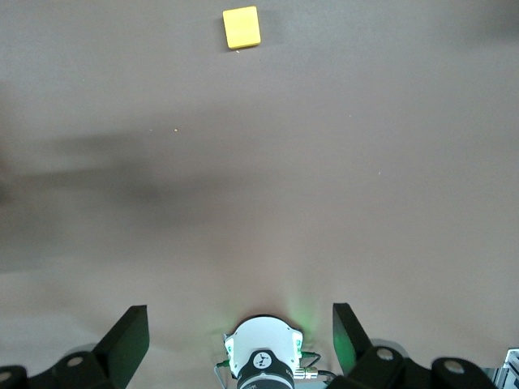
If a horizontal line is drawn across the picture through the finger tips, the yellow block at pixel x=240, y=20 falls above it.
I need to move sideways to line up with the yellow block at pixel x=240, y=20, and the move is 17 millimeters to the left.
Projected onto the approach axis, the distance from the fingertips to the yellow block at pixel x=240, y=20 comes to 328 millimeters.
